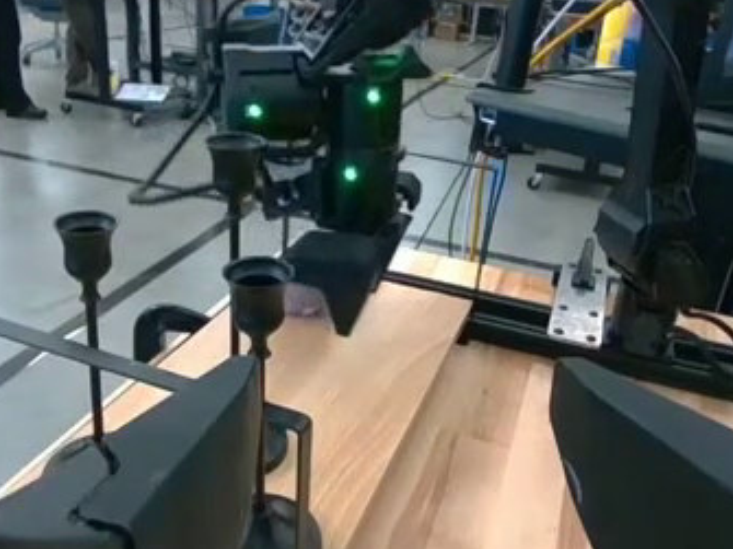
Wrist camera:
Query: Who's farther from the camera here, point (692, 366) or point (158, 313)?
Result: point (158, 313)
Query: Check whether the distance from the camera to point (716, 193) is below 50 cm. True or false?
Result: false
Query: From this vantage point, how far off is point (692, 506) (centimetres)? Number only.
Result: 7.3
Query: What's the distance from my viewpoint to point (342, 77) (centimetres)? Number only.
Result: 46.7
